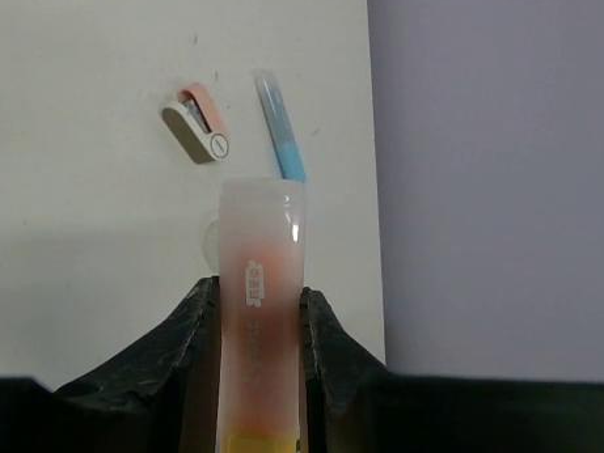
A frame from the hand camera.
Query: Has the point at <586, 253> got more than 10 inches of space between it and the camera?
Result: Yes.
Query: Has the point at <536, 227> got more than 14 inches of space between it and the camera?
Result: Yes.
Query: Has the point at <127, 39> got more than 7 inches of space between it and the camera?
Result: Yes.
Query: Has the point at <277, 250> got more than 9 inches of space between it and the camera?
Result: No.
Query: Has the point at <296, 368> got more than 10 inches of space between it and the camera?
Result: No.
